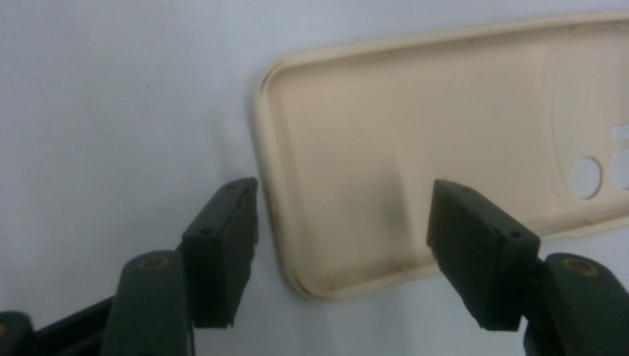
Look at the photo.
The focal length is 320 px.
the phone case at (445, 111) depth: 12.2 cm
lens-to-spot at pixel (441, 104) distance: 12.1 cm
viewer distance to the spot at pixel (294, 230): 11.5 cm
the spot at pixel (381, 242) to the phone case at (445, 111) dist: 5.5 cm
range to the spot at pixel (209, 80): 10.7 cm
estimated depth of the spot at pixel (381, 242): 12.1 cm
